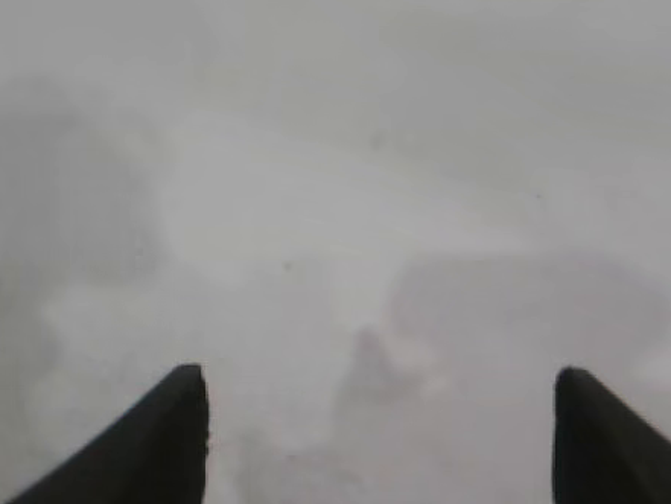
- What depth would a depth sensor at the camera report for pixel (417, 361)? Reply in plain English.
- Pixel (417, 361) is at a depth of 9.3 inches.
- Distance of pixel (442, 427) from the lens? Reply in plain English.
- The camera depth at pixel (442, 427) is 9.1 inches.
- How much greater is the camera distance to pixel (189, 314) than to pixel (626, 421)? Reply in plain English.
- The camera's distance to pixel (189, 314) is greater than its distance to pixel (626, 421) by 6.0 inches.
- How far from the camera would you say pixel (559, 90) is? Reply in plain English.
- Pixel (559, 90) has a depth from the camera of 9.4 inches.
- Range to pixel (210, 180)? Reply in plain English.
- The z-distance from the camera to pixel (210, 180) is 10.3 inches.
- Pixel (613, 261) is how far from pixel (626, 421)? Reply in plain English.
- Measured in 3D, the distance from pixel (626, 421) to pixel (613, 261) is 5.3 inches.
- What's the z-distance of pixel (613, 261) from the camera? Reply in plain English.
- From where the picture was taken, pixel (613, 261) is about 8.9 inches away.
